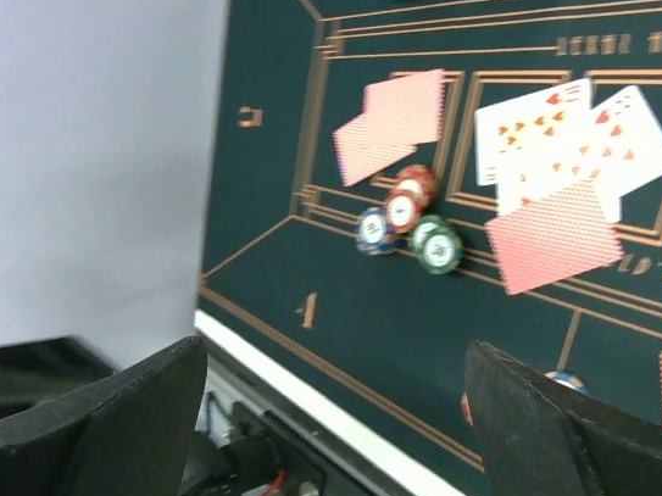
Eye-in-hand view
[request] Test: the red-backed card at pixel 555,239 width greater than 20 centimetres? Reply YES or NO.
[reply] NO
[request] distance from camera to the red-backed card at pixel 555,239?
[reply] Roughly 35 centimetres
